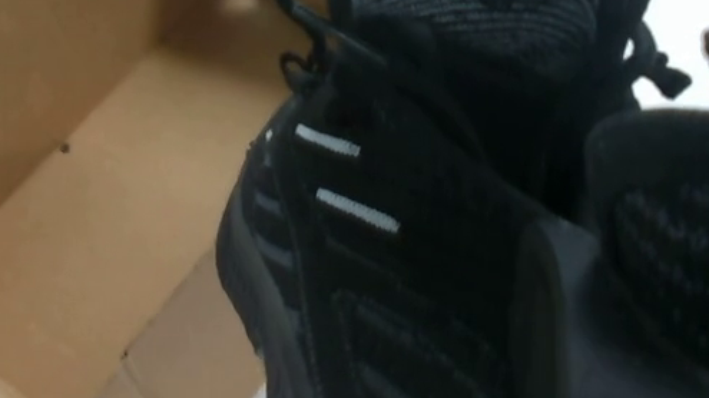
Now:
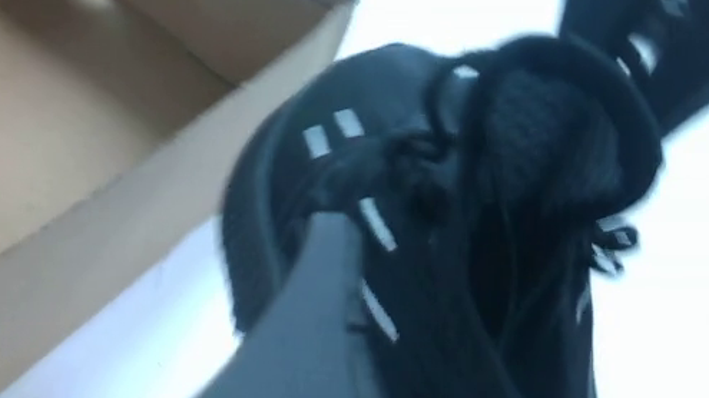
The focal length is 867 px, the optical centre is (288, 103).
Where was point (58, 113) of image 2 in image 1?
[239, 123]
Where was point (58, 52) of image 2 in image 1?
[224, 66]
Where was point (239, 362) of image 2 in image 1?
on the gripper
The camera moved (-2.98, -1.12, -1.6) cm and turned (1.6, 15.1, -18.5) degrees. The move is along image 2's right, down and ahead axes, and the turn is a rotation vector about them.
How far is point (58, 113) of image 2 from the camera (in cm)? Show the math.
Match in image 1: (239, 123)
Lens distortion: small
Without the rotation = (239, 123) rotated by (-1.6, -15.1, 18.5) degrees = (-3, 93)
Shift in x = -3 - 58 = -61 px
Pixels from centre = -3 - 288 = -291 px
Depth = (focal length * move right - pixels from centre * move ahead) / shift = (867 * (-2.98) - (-291) * (-1.6)) / (-61) = (-2583.66 - 465.6) / (-61) = -3049.26 / (-61) = 50.0 cm
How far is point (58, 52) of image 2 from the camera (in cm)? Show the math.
Match in image 1: (224, 66)
Lens distortion: small
Without the rotation = (224, 66) rotated by (-1.6, -15.1, 18.5) degrees = (1, 31)
Shift in x = 1 - 58 = -57 px
Pixels from centre = 1 - 288 = -287 px
Depth = (focal length * move right - pixels from centre * move ahead) / shift = (867 * (-2.98) - (-287) * (-1.6)) / (-57) = (-2583.66 - 459.2) / (-57) = -3042.86 / (-57) = 53.4 cm
